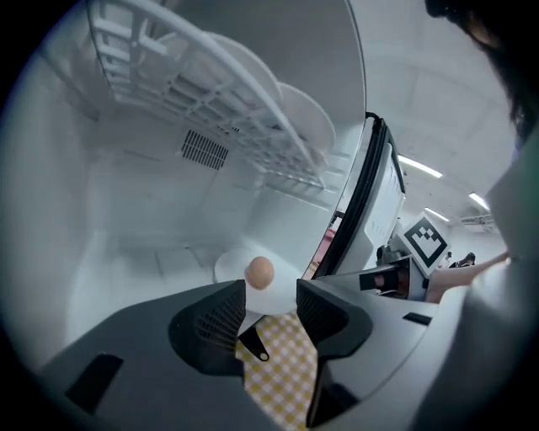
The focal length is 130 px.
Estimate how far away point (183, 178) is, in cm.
19.1
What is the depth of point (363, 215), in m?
0.24
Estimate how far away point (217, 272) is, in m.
0.18
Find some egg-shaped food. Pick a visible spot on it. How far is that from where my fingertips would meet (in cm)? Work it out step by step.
Where the fingertips would meet: at (279, 274), depth ≈ 11.0 cm
Egg-shaped food: at (259, 272), depth ≈ 18.5 cm
Forward = object depth - fingertip depth = 18.5 - 11.0 = 7.5 cm
Right of the fingertips ≈ -2.5 cm
Down from the fingertips ≈ 3.3 cm
Total distance = √(forward² + right² + down²) = √(7.5² + (-2.5)² + 3.3²) = 8.6 cm
